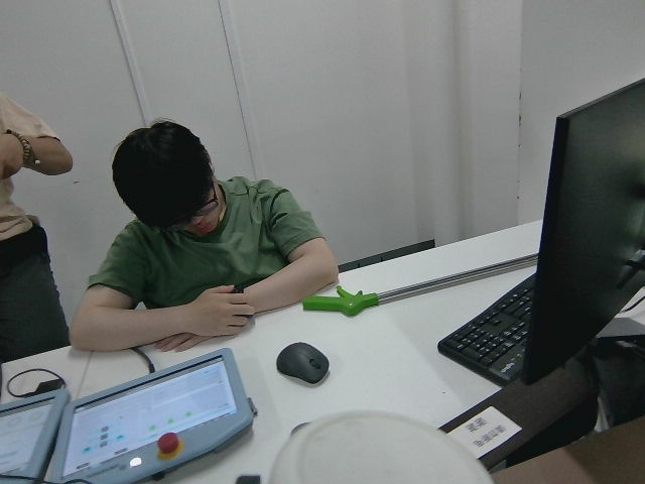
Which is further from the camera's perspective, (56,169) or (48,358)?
(56,169)

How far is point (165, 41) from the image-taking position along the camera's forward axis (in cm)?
193.5

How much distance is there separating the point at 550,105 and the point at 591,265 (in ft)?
4.80

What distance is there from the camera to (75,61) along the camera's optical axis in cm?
187.0

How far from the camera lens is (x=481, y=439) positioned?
1.873 ft

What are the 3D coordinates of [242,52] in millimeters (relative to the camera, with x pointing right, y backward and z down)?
(-355, -2032, -818)

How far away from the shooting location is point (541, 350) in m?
0.53

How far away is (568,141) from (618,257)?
245mm

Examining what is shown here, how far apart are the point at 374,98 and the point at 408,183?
19.16 inches

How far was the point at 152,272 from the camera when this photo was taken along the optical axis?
3.613 ft

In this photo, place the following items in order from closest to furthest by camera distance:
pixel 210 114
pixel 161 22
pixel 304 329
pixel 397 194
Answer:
pixel 304 329
pixel 161 22
pixel 210 114
pixel 397 194

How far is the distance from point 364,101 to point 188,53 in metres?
0.83

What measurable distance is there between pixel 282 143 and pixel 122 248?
4.150ft

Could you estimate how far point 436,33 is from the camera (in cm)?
191.6

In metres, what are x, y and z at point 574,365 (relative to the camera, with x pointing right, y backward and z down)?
(0.366, -0.677, 0.182)

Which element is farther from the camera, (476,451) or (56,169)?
(56,169)

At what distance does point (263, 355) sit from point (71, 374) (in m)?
0.40

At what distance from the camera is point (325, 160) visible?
232.1 centimetres

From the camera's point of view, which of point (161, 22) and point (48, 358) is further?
point (161, 22)

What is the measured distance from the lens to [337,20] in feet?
6.88

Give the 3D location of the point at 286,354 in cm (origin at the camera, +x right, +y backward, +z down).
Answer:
(-6.7, -84.1, 20.6)

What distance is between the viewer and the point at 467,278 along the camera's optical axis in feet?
3.38

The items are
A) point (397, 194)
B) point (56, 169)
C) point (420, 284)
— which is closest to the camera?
point (420, 284)
